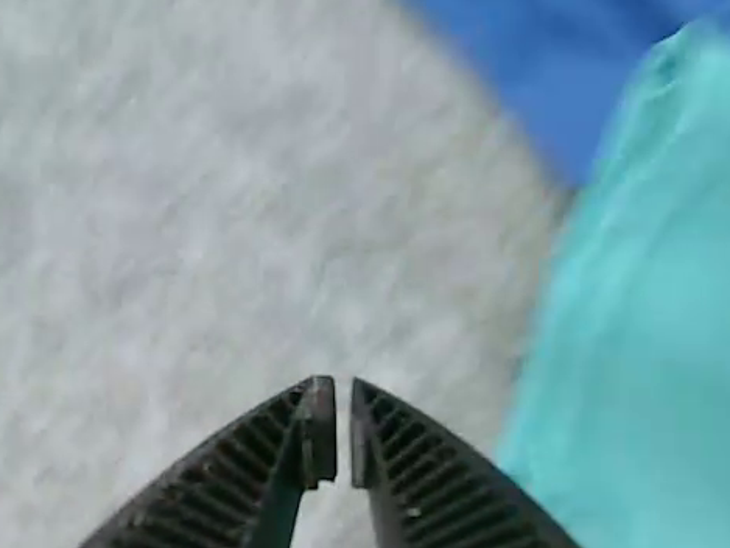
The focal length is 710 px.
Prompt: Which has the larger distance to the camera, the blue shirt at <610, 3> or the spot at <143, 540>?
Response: the blue shirt at <610, 3>

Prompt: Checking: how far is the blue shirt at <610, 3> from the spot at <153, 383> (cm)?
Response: about 16.5 cm

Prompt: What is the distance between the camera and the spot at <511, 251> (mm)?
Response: about 204 mm

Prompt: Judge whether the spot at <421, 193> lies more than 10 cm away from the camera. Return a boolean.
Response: true

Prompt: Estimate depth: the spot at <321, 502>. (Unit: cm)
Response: about 20.8 cm

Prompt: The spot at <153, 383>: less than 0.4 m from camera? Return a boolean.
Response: true

